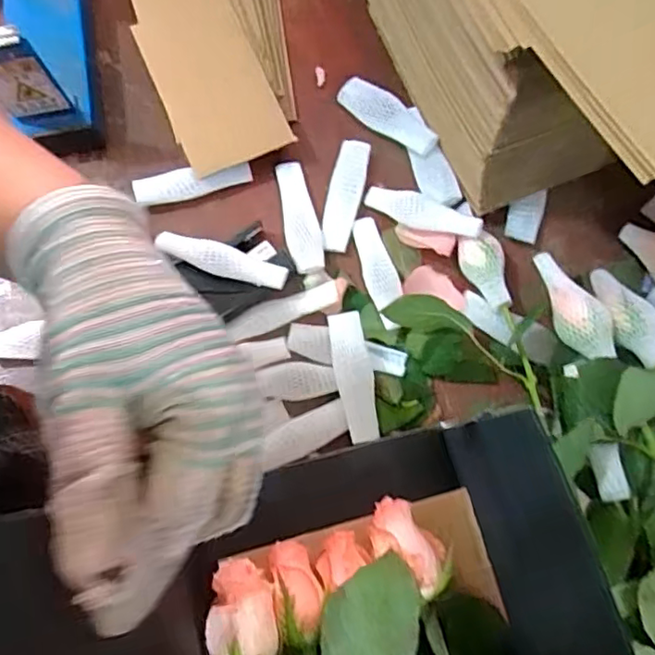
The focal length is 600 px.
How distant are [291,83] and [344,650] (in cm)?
40.9

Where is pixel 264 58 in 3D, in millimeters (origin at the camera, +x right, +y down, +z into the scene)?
(-49, -208, 463)

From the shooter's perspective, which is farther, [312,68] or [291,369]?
[312,68]

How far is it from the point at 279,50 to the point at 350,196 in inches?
5.60

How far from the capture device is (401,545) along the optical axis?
29.3 centimetres

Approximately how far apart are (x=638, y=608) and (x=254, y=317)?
0.289 m

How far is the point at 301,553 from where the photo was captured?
0.988ft

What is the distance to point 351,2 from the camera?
0.503 meters

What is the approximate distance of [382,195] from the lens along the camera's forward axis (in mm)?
458

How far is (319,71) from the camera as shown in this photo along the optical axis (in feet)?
1.595

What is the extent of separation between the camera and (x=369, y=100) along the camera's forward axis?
0.470 m

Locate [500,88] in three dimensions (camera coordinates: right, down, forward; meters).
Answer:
(0.101, -0.140, 0.351)

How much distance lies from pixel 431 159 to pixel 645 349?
0.203 meters

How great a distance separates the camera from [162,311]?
0.746 feet

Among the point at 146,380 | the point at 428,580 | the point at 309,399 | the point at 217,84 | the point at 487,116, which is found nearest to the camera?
the point at 146,380

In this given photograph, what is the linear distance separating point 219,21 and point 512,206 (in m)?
0.312

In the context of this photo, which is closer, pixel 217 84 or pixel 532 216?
pixel 532 216

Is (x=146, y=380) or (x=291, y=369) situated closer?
(x=146, y=380)

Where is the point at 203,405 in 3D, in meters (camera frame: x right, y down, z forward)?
(-0.039, 0.025, 0.191)

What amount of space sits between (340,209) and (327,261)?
1.61 inches

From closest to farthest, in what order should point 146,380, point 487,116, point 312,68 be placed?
point 146,380 < point 487,116 < point 312,68

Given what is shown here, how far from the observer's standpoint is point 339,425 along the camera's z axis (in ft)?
1.397

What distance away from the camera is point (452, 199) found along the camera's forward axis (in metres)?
0.453
